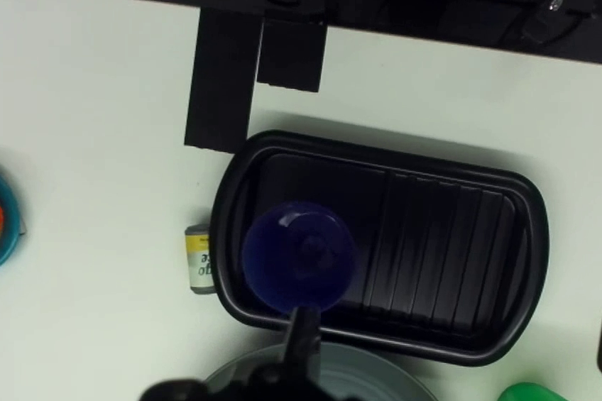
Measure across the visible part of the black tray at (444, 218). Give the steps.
Actual size ≈ 15.5 cm
Opposite edges: (360, 346), (395, 152)
Apparent size = √((395 - 360)² + (346 - 152)²) = 197 px
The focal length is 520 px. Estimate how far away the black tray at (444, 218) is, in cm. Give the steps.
Depth = focal length · actual size / apparent size = 520 · 15.5 / 197 = 40.9 cm
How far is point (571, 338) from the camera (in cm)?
42.7
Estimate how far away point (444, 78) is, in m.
0.40
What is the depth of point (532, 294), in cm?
39.8
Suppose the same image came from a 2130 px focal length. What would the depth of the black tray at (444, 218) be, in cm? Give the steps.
Depth = focal length · actual size / apparent size = 2130 · 15.5 / 197 = 167.6 cm
